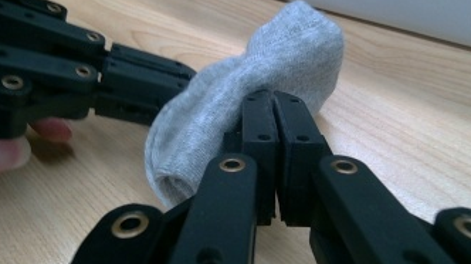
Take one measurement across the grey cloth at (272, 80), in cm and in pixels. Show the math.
Actual span ≈ 7.6 cm
Edges: (148, 176), (339, 29)
Span in the image = √((339 - 148)² + (176 - 29)²) = 241 px
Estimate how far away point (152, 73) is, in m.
0.125
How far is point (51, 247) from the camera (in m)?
0.125
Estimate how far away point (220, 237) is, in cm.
4.9
